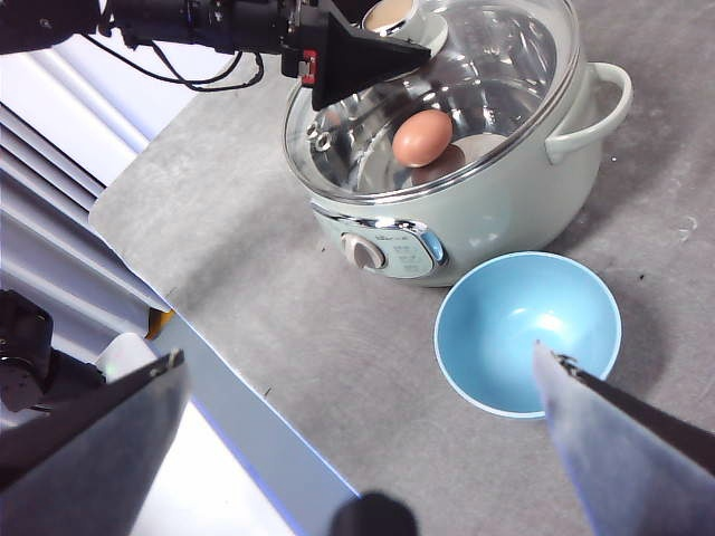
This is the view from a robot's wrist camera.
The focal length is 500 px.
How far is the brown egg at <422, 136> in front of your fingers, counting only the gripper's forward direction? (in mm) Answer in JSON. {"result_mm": 333}
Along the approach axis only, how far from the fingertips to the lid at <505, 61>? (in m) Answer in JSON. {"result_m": 0.351}
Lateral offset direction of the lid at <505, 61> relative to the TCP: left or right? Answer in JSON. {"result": "right"}
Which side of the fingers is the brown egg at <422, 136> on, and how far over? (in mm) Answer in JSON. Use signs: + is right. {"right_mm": 50}
